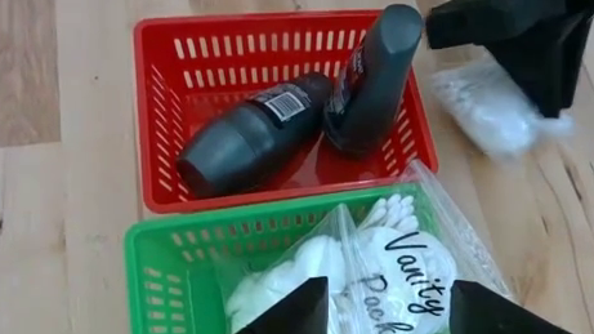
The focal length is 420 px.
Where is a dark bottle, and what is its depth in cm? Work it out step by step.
Position in the image: (362, 105)
Opposite edges: (347, 65), (402, 91)
Apparent size = sqrt((402 - 347)^2 + (91 - 65)^2) = 61 px
Actual size ≈ 3.2 cm
Depth = focal length * actual size / apparent size = 420 * 3.2 / 61 = 22.0 cm
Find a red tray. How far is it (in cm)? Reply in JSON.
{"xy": [210, 58], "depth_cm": 25.8}
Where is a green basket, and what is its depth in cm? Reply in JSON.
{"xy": [248, 232], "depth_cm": 22.6}
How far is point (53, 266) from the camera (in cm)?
23.8
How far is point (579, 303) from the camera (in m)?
0.284
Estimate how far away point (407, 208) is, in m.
0.213
